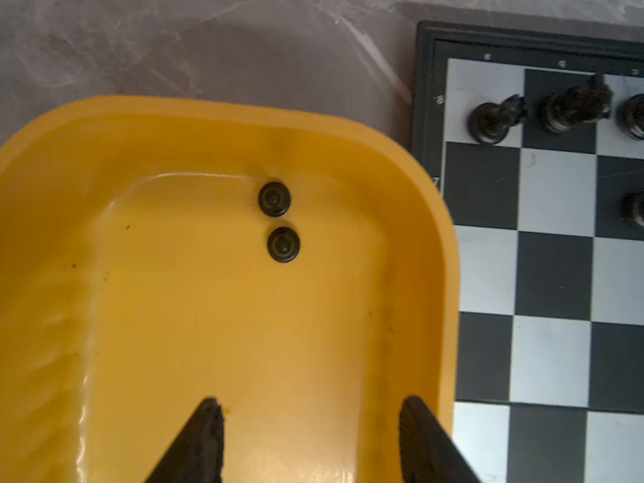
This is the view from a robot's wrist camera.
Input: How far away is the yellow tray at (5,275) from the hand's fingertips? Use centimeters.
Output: 12.1
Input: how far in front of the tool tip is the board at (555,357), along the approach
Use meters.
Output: 0.066
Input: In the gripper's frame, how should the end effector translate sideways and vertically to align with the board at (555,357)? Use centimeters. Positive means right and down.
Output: 11.0, 5.3
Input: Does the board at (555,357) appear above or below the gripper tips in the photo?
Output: above
